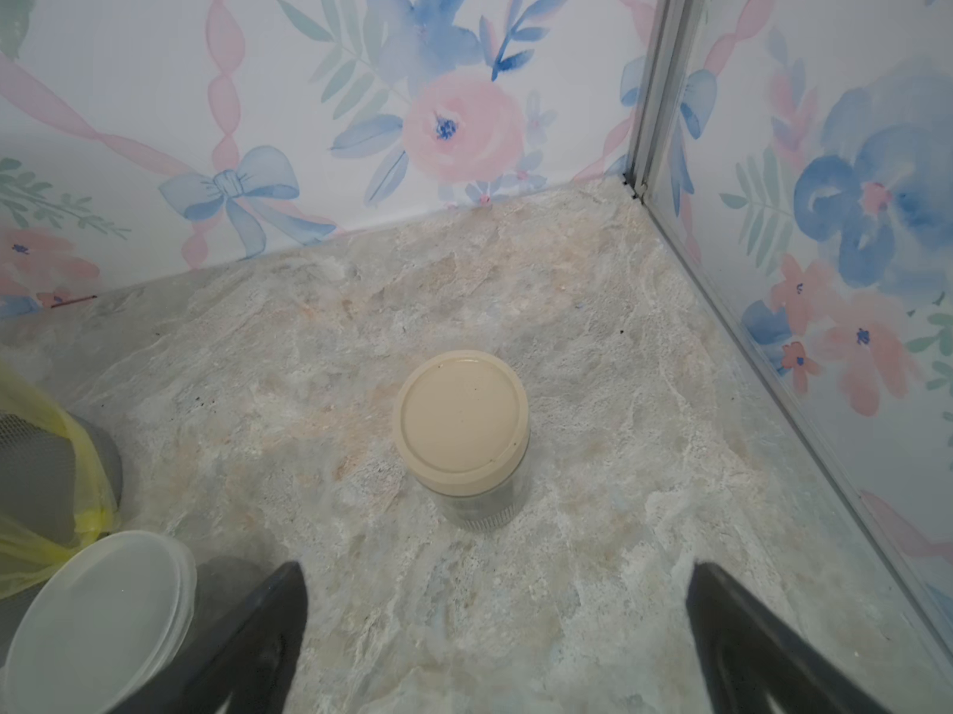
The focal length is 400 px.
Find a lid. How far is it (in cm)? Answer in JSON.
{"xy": [461, 400], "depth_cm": 23.9}
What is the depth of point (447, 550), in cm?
31.3
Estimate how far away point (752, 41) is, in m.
0.338
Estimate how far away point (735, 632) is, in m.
0.077
